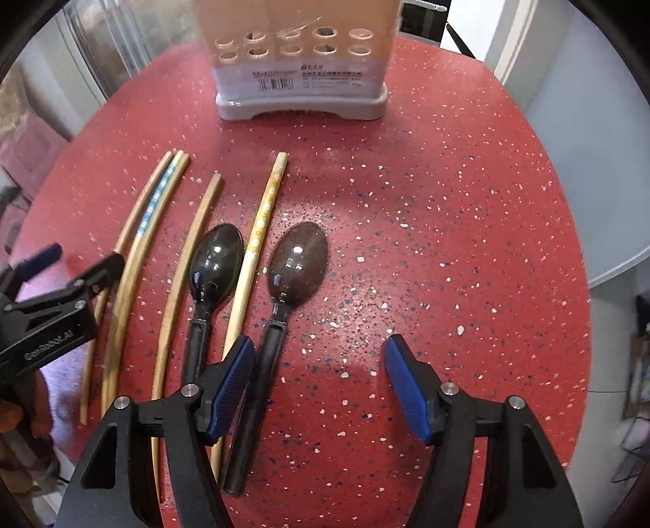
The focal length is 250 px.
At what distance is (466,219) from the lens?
151 millimetres

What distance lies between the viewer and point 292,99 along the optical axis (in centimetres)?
16.8

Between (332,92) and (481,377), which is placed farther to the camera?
(332,92)

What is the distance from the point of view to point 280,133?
179 mm

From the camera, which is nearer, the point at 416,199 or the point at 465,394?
the point at 465,394

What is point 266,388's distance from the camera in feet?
0.379

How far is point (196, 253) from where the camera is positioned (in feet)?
0.451

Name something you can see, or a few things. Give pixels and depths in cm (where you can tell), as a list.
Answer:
- red speckled table [447, 243]: 14.4 cm
- beige utensil holder [300, 61]

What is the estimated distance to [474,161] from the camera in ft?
0.561

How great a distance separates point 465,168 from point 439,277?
4.23 inches

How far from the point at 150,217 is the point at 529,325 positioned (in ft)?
0.925

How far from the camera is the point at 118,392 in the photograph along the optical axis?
113mm

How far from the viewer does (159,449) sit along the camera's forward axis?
0.334ft

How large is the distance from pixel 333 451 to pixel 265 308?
0.086m

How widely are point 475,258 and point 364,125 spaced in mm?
139

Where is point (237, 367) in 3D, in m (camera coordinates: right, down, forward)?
(-0.033, 0.036, 0.092)

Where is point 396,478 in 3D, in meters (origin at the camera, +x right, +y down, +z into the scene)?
(0.043, 0.110, 0.100)

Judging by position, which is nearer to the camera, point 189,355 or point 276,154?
point 189,355
